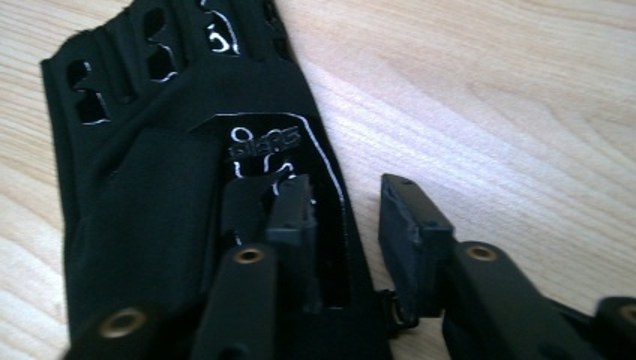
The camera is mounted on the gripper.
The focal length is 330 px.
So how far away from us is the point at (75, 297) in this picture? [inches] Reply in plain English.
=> The point at (75, 297) appears at a camera distance of 3.7in.
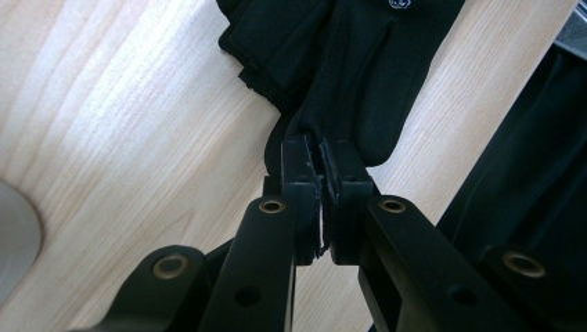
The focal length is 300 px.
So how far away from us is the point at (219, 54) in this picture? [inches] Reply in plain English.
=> The point at (219, 54) appears at a camera distance of 6.6in.
